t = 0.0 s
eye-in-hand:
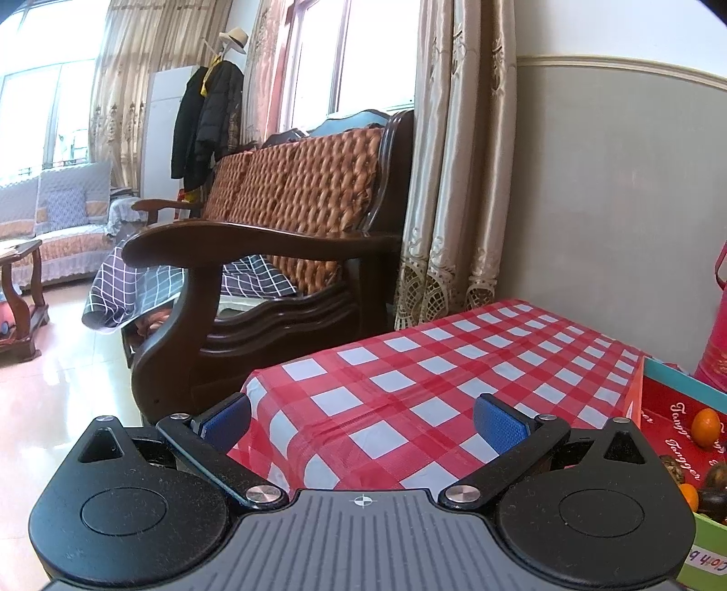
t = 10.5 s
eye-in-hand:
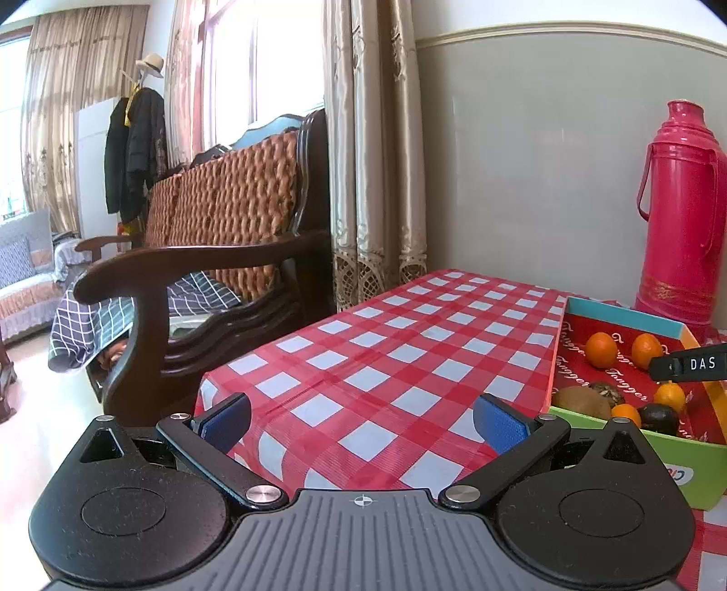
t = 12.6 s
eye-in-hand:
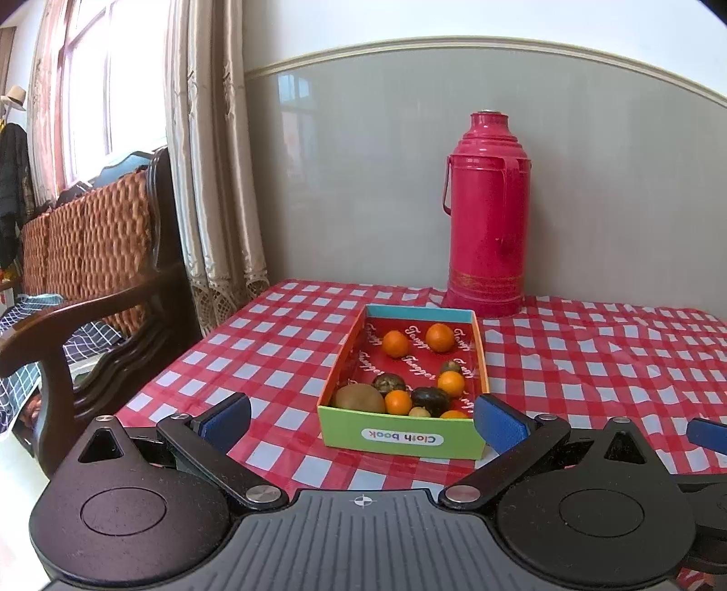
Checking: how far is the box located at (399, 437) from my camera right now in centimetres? The camera is separated from the box located at (399, 437) by 30.0 cm.
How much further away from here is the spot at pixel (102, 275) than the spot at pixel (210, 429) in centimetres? Seen from the camera, the spot at pixel (102, 275) lies further off than the spot at pixel (210, 429) by about 73.3 cm.
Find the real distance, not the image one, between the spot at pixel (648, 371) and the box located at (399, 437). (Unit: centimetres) The spot at pixel (648, 371) and the box located at (399, 437) are 40.6 cm apart.
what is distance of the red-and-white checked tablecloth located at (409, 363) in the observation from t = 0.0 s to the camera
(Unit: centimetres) The depth of the red-and-white checked tablecloth located at (409, 363) in the observation from t = 0.0 s is 34.6 cm.
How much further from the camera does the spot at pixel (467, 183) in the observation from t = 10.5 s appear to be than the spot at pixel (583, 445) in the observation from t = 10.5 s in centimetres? The distance from the camera to the spot at pixel (467, 183) in the observation from t = 10.5 s exceeds that to the spot at pixel (583, 445) in the observation from t = 10.5 s by 56.6 cm.
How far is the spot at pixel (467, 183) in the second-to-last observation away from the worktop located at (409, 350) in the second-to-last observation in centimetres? The segment joining the spot at pixel (467, 183) in the second-to-last observation and the worktop located at (409, 350) in the second-to-last observation has a length of 45.3 cm.
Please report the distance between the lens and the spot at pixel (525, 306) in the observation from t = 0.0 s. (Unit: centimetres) The photo places the spot at pixel (525, 306) in the observation from t = 0.0 s at a depth of 58.0 cm.
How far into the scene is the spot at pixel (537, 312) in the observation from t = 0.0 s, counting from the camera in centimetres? The range from the camera to the spot at pixel (537, 312) in the observation from t = 0.0 s is 55.9 cm.
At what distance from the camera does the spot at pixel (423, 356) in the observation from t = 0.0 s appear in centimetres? The estimated depth of the spot at pixel (423, 356) in the observation from t = 0.0 s from the camera is 36.1 cm.
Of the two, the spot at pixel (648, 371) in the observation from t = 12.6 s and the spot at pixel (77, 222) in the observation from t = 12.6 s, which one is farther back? Checking the spot at pixel (648, 371) in the observation from t = 12.6 s against the spot at pixel (77, 222) in the observation from t = 12.6 s, the farther from the camera turns out to be the spot at pixel (77, 222) in the observation from t = 12.6 s.
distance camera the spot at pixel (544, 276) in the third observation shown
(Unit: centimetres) The distance between the lens and the spot at pixel (544, 276) in the third observation shown is 64.6 cm.
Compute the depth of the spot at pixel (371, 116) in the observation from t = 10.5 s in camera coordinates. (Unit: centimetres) The z-distance from the camera to the spot at pixel (371, 116) in the observation from t = 10.5 s is 58.6 cm.
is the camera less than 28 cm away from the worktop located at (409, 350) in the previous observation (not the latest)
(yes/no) no
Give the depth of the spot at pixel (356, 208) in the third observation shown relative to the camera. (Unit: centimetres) The spot at pixel (356, 208) in the third observation shown is at a depth of 72.2 cm.
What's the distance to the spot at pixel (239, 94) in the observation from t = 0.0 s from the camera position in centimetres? Measured from the camera, the spot at pixel (239, 94) in the observation from t = 0.0 s is 162.0 cm away.
